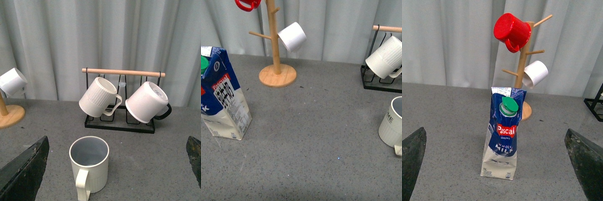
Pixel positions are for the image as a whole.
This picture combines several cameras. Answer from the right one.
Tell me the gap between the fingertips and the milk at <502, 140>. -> Close to 18.7 cm.
